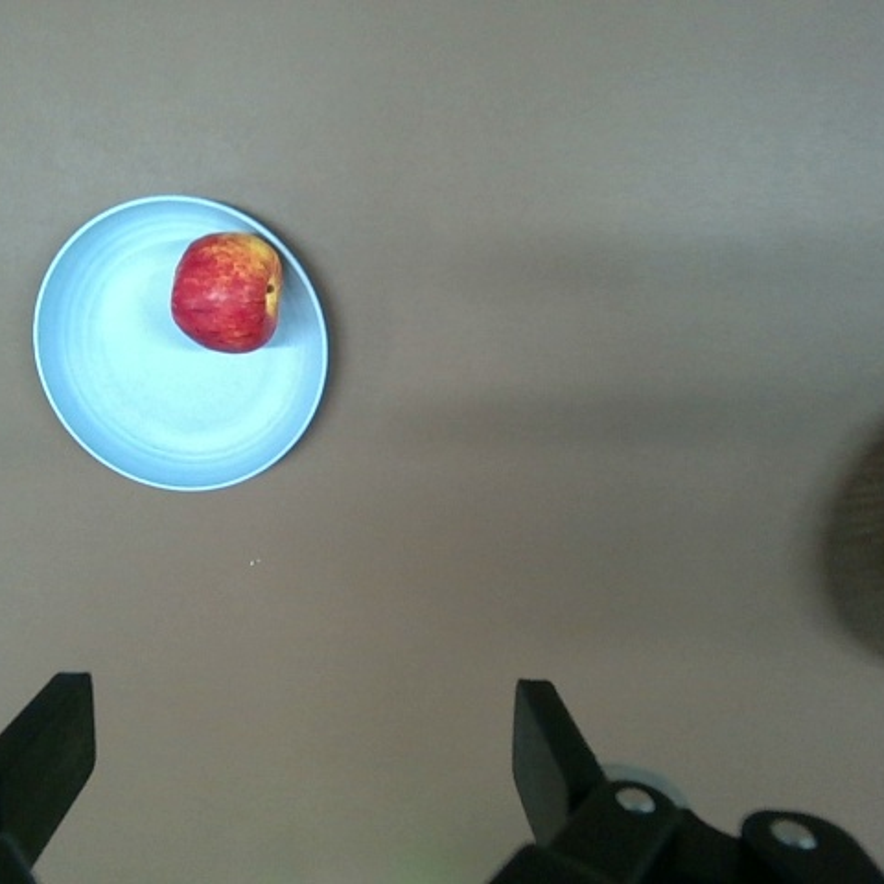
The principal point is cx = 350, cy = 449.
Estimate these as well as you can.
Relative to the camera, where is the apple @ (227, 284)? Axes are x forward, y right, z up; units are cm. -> (41.7, -7.2, 9.7)
